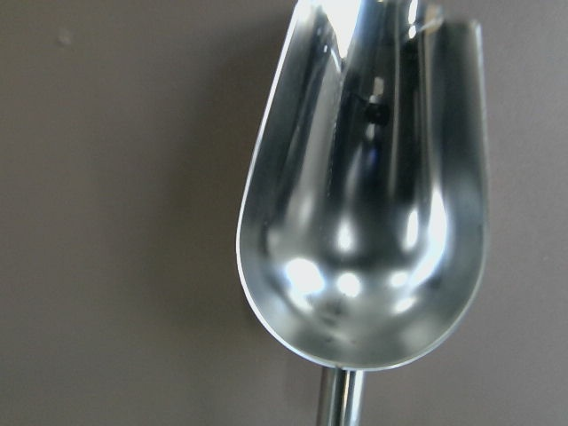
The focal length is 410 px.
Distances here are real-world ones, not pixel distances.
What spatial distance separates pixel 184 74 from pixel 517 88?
0.141 m

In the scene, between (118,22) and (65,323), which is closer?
(118,22)

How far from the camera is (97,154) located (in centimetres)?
18.2

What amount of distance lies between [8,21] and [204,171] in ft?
0.327

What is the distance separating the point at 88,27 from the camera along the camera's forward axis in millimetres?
168

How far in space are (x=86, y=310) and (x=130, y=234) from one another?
4.7 cm

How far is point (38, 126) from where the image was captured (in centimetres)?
17.9

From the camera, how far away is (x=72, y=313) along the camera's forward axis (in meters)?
0.203

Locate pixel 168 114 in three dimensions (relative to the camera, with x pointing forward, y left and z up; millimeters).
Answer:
(177, 50, 42)

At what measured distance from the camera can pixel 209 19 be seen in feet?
0.548

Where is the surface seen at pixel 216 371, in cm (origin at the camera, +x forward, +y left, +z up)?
(21.1, 3.5, -8.2)

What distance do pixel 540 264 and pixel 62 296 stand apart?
230 mm

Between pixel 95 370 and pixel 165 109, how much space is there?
0.139 meters

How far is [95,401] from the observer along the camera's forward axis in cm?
21.6

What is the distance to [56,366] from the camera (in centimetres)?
21.1

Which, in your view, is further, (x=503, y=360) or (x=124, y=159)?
(x=503, y=360)

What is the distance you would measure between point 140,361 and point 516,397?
0.195 m

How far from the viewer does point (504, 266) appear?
0.195 metres

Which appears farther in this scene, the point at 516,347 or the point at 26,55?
the point at 516,347

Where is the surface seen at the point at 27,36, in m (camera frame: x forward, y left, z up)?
(0.169, 0.106, 0.072)

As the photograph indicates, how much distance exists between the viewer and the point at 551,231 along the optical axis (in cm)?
19.0
